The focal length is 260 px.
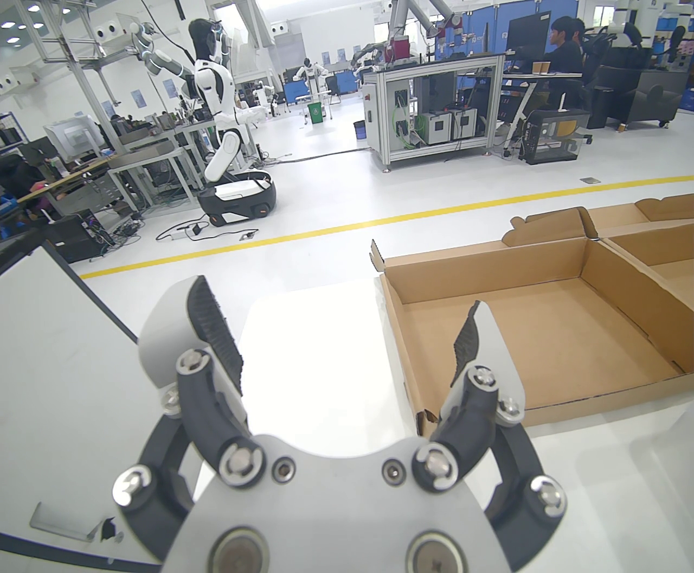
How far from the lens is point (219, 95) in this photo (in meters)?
1.92

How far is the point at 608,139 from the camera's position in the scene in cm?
260.9

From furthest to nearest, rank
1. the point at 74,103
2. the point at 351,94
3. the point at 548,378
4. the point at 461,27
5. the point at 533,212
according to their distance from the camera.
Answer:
the point at 351,94 > the point at 74,103 > the point at 461,27 > the point at 533,212 > the point at 548,378

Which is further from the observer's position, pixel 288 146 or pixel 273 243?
pixel 288 146

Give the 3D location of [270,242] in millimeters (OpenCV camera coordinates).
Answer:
(-550, -389, 2096)

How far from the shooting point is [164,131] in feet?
9.96

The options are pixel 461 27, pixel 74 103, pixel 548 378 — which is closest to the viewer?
pixel 548 378

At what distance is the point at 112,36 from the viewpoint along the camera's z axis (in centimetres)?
271.4

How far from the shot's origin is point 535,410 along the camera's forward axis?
237 millimetres

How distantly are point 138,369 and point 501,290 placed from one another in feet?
2.30

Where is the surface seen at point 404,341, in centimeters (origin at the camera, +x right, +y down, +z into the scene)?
(7.3, 5.6, 28.6)

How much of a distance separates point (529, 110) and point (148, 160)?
409.9 cm

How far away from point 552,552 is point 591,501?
0.06 metres

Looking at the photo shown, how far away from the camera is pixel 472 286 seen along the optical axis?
40.2cm

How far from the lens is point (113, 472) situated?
421 millimetres

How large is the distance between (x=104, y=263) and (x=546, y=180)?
4.04 metres

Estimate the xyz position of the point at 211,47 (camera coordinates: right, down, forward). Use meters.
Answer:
(-0.959, -1.829, 1.824)

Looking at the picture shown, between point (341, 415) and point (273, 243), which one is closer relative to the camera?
point (341, 415)

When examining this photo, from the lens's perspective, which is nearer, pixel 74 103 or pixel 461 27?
pixel 461 27

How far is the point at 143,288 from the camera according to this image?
190.1cm

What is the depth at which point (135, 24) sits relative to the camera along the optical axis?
2.35 meters

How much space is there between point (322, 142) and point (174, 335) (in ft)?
15.70

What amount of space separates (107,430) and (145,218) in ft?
11.38
